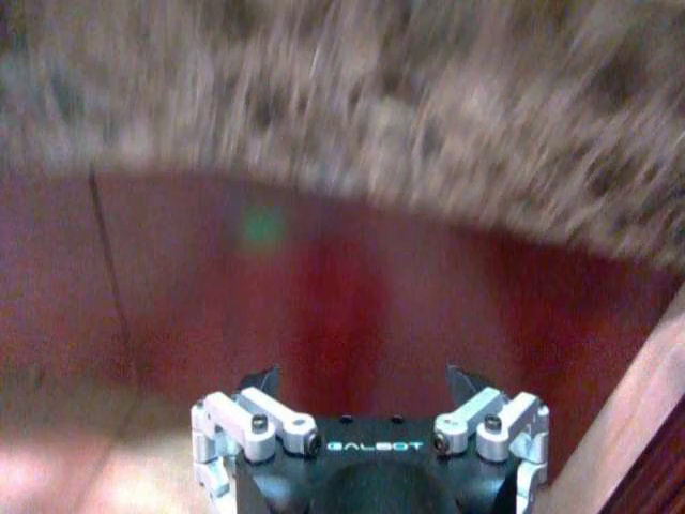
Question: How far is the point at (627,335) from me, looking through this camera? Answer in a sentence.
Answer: The distance from the camera to the point at (627,335) is 46.2 cm.

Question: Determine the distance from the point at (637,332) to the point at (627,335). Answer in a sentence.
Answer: The direct distance between the point at (637,332) and the point at (627,335) works out to 1.3 cm.

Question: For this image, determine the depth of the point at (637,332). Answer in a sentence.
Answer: Relative to the camera, the point at (637,332) sits at a depth of 46.1 cm.

